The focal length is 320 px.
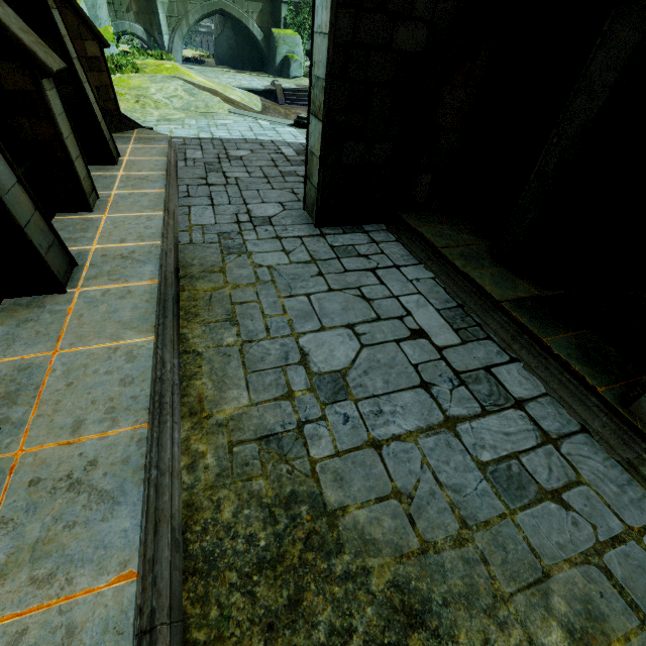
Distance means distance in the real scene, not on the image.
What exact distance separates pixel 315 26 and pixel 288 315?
15.6 feet

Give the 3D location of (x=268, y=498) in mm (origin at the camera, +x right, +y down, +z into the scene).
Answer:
(-463, 1501, 2768)

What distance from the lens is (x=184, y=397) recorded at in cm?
343

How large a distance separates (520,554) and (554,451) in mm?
1211

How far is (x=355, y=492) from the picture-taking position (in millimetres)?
2859

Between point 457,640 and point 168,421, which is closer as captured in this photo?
point 457,640

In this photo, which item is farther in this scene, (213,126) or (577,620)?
(213,126)

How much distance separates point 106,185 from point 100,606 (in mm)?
7247

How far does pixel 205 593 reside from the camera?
227 centimetres

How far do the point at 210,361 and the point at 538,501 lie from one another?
11.8 ft

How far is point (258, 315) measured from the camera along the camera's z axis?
4.50 meters

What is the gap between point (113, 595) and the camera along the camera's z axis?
6.56 feet

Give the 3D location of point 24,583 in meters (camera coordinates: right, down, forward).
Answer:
(-1.85, 1.62, 2.00)

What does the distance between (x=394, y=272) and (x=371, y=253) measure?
665mm

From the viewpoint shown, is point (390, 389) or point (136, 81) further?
point (136, 81)

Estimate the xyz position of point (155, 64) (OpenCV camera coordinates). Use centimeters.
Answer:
(-900, -1395, 1741)

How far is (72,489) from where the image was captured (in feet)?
7.93

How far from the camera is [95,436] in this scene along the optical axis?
273 centimetres

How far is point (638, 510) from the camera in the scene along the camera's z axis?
2.96 meters

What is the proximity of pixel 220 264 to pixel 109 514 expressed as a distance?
3838mm

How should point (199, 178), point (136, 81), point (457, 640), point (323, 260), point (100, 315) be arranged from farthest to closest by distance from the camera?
point (136, 81)
point (199, 178)
point (323, 260)
point (100, 315)
point (457, 640)

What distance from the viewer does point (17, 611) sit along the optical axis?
6.27ft

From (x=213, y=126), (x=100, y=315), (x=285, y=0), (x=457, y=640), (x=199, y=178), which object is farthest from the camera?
(x=285, y=0)
